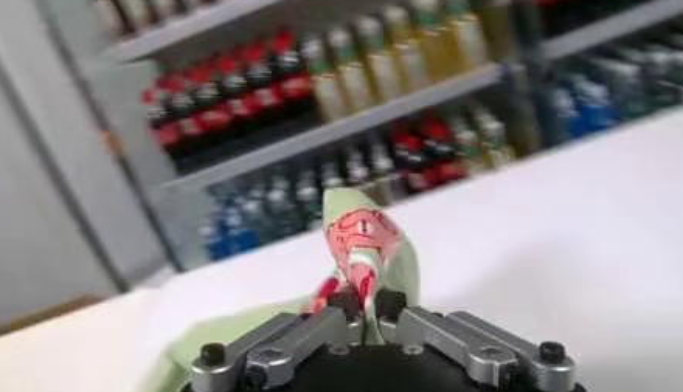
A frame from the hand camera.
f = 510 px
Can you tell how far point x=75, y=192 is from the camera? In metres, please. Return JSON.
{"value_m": 1.979}

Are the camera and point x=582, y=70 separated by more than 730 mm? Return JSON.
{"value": true}

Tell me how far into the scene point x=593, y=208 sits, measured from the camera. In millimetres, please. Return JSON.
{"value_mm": 455}

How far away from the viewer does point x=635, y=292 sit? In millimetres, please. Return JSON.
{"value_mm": 357}

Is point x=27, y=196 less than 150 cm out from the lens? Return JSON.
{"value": false}

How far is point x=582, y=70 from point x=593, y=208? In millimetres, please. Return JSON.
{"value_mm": 1095}

